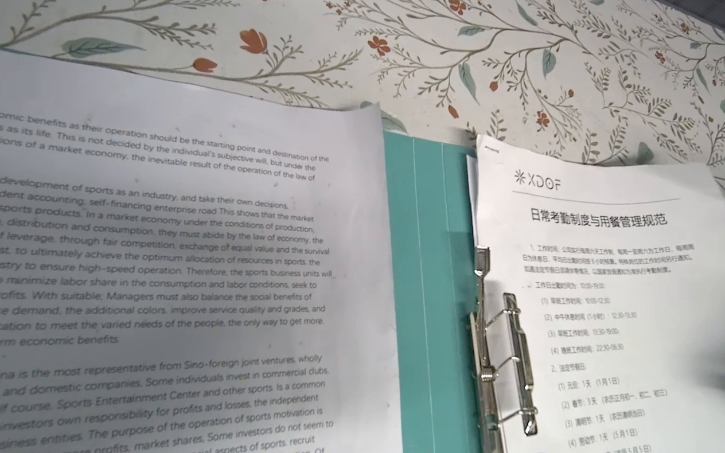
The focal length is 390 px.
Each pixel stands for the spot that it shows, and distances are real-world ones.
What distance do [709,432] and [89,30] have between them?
0.438m

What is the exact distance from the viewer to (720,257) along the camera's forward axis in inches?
12.18

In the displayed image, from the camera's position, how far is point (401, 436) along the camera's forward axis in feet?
0.595

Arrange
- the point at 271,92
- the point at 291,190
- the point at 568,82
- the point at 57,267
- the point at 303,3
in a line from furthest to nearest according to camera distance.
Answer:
the point at 568,82 > the point at 303,3 > the point at 271,92 > the point at 291,190 > the point at 57,267

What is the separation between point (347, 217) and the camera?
20.9 centimetres

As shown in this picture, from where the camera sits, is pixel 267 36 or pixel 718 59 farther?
pixel 718 59

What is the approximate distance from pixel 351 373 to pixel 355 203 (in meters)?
0.081

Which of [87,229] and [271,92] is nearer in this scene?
[87,229]

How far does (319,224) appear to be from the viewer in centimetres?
20.7

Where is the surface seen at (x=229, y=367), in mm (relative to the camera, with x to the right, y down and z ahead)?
(-57, 58, 172)

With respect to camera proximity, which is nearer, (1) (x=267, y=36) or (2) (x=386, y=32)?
(1) (x=267, y=36)

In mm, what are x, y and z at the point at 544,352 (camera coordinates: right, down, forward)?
(111, 72, 221)

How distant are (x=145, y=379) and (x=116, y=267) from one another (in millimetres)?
46

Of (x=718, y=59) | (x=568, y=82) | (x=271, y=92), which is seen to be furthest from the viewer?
(x=718, y=59)

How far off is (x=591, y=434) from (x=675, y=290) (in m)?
0.143

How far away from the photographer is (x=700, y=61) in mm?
427

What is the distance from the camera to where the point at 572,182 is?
27.8cm

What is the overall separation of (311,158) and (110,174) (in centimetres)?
9.1

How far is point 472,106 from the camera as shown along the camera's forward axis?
27.9 cm

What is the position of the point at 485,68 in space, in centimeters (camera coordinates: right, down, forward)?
(9.6, -11.2, 29.8)

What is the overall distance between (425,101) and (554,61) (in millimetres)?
149

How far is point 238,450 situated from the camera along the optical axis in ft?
0.530

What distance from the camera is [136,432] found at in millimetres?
155
